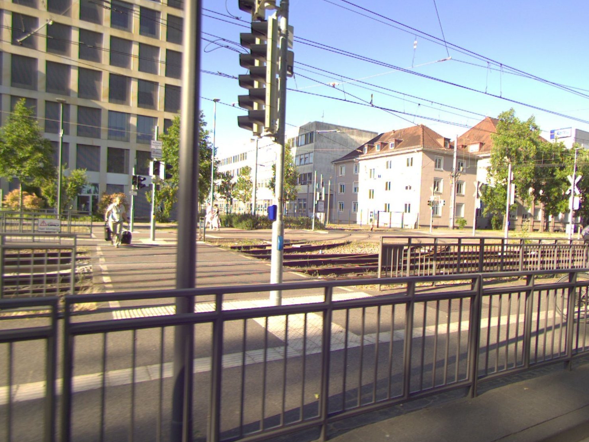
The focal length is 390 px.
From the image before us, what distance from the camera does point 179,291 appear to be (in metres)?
6.48

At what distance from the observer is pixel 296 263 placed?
455 inches

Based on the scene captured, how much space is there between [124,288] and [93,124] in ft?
133

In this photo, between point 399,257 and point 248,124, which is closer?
point 248,124

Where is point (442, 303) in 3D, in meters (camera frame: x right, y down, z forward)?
(2.42, 1.30, 6.35)

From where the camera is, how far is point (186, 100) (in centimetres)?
208

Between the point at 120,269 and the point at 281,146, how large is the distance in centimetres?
504

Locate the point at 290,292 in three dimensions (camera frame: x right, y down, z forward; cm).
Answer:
(-6, 114, 654)

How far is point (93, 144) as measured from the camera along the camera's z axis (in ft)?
137

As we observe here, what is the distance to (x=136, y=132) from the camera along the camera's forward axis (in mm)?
43478

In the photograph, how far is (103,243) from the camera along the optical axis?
44.2ft

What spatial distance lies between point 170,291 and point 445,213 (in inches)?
2049

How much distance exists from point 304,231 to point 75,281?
20.3 meters

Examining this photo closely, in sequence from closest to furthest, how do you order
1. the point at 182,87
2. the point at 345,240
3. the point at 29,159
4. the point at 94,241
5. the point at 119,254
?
1. the point at 182,87
2. the point at 119,254
3. the point at 94,241
4. the point at 345,240
5. the point at 29,159

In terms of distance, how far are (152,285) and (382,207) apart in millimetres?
52431

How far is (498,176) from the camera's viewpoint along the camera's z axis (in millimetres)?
50930

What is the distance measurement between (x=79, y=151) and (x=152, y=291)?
40623 mm

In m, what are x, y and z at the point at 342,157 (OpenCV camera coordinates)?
(8.01, -10.10, 64.93)

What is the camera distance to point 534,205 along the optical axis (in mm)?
66334

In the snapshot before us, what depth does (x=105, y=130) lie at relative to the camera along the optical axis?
42.2 m

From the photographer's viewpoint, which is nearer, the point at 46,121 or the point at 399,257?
the point at 399,257

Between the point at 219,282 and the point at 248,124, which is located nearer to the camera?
the point at 248,124

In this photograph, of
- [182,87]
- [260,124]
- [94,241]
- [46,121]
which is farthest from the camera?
[46,121]
